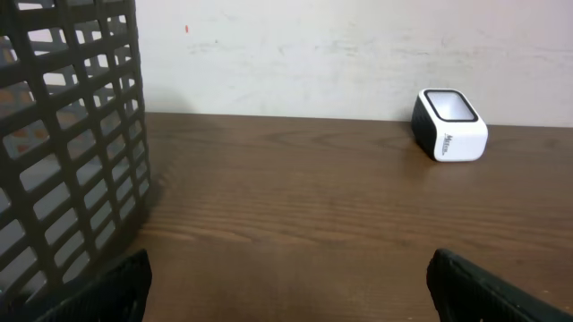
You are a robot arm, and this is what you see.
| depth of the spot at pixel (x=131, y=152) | 11.1in |
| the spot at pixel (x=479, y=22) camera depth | 20.1in |
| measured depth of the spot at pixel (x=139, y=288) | 3.6in |
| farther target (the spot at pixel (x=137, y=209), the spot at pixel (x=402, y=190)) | the spot at pixel (x=402, y=190) |
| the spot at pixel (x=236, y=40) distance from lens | 21.0in |
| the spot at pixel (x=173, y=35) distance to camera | 21.0in |
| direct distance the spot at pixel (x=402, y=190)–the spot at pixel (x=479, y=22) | 14.0in |
